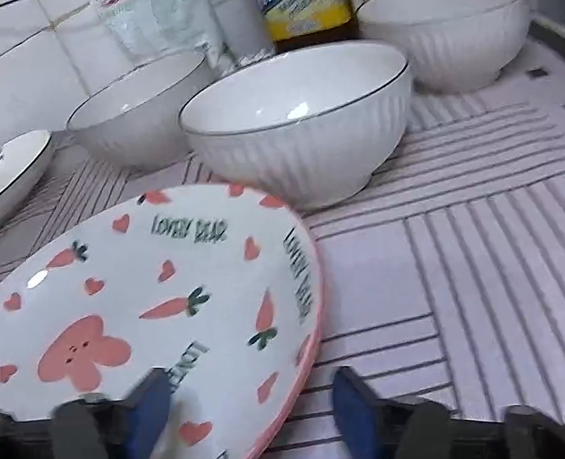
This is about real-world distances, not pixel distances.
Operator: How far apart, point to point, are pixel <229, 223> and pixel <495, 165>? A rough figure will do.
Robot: 134 millimeters
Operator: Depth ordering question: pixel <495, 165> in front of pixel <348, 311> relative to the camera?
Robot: no
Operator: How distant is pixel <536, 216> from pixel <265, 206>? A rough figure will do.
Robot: 118 millimeters
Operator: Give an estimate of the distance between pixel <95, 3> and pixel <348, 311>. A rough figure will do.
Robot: 404 millimeters
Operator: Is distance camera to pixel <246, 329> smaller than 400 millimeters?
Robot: yes
